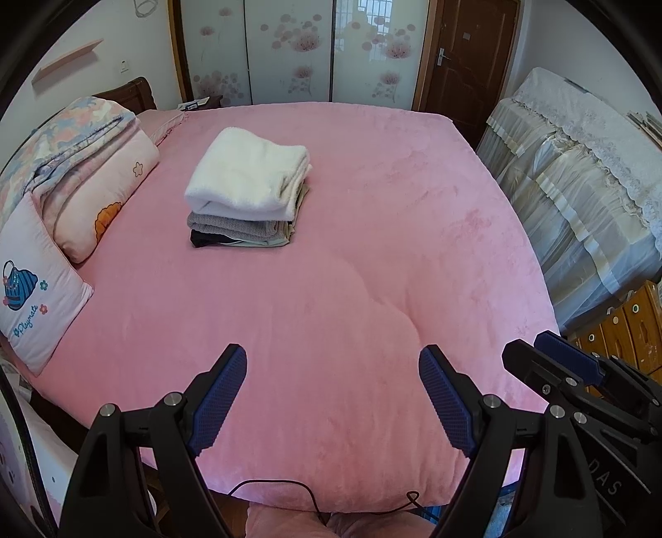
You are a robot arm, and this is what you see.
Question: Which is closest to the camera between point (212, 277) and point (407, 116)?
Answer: point (212, 277)

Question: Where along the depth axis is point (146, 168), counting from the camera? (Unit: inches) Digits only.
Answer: 27.5

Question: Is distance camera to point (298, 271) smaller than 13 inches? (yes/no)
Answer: no

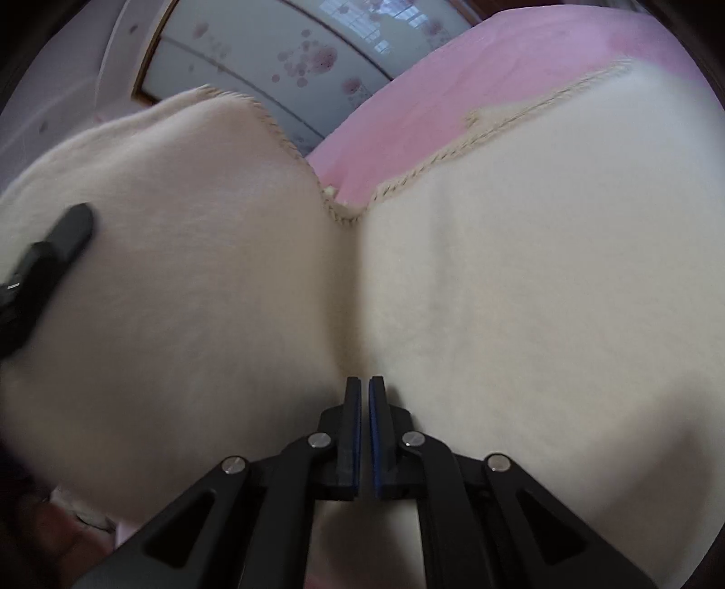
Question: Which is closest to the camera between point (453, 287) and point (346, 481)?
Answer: point (346, 481)

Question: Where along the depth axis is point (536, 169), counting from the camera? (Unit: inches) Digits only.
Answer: 4.3

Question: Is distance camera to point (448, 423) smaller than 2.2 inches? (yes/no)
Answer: no

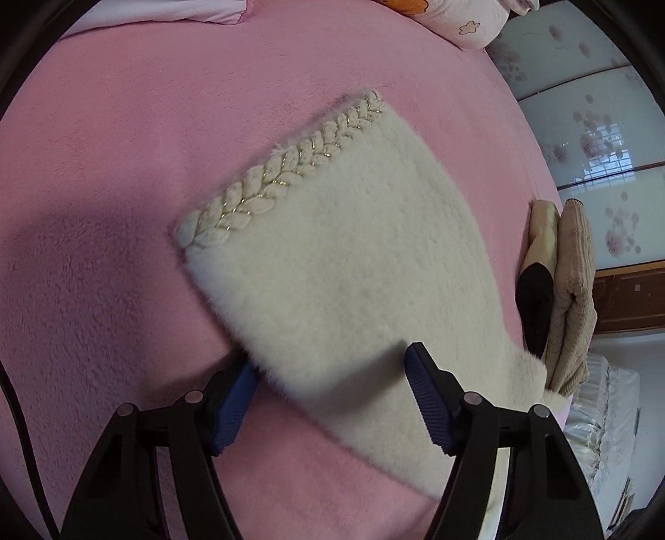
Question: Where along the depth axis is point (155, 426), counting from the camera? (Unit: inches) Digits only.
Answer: 1.9

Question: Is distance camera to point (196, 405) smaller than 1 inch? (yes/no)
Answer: no

